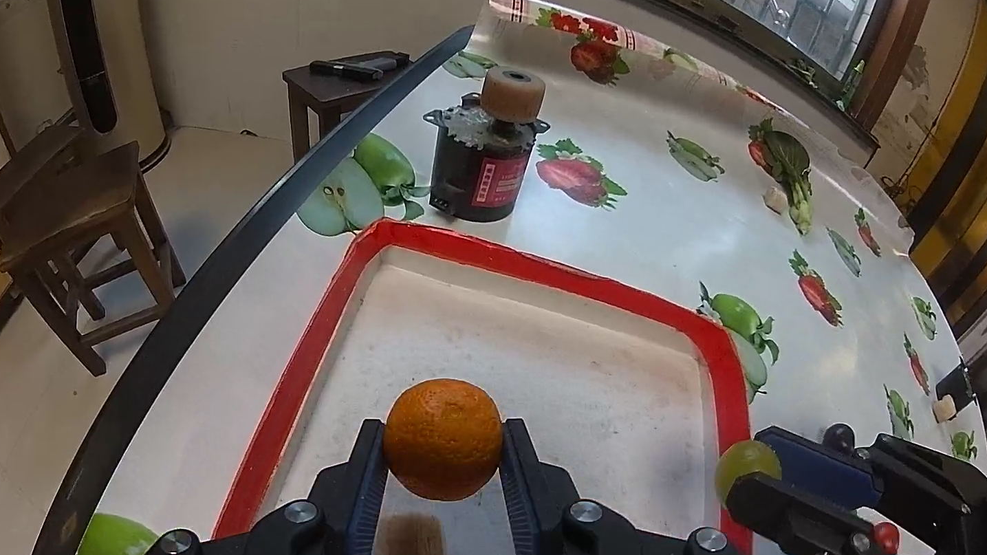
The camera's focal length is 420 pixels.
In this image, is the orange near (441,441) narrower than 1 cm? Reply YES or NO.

NO

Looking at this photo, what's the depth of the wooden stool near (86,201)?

61.4 cm

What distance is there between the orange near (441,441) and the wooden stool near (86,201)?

93.1 cm

